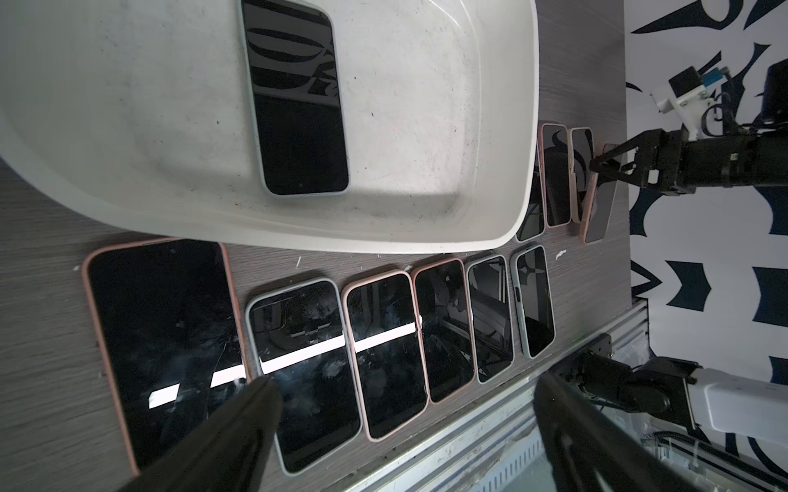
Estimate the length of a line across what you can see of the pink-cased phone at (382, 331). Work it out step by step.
Physical span ≈ 15.7 cm
Edges: (374, 275), (398, 430)
Apparent span = √((398 - 374)² + (430 - 275)²) = 157 px
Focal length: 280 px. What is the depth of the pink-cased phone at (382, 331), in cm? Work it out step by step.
Depth = focal length · physical span / apparent span = 280 · 15.7 / 157 = 28.0 cm
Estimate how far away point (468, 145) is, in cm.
33.5
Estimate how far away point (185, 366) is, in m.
0.197
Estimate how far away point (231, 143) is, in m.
0.210
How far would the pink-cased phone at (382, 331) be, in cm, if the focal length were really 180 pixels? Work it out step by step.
Depth = focal length · physical span / apparent span = 180 · 15.7 / 157 = 18.0 cm
